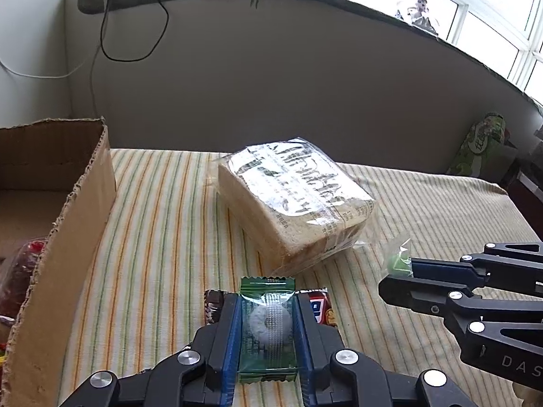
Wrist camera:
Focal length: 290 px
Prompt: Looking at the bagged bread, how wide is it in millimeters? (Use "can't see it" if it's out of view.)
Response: About 86 mm across.

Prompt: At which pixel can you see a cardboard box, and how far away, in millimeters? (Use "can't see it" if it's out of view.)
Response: (x=84, y=216), 142 mm

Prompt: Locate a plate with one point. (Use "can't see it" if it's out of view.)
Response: can't see it

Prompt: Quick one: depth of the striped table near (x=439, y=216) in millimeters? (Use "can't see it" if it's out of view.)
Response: The striped table near (x=439, y=216) sits about 277 mm away.

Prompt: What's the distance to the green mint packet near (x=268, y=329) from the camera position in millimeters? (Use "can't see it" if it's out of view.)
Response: Roughly 111 mm from the viewpoint.

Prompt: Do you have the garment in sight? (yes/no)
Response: No.

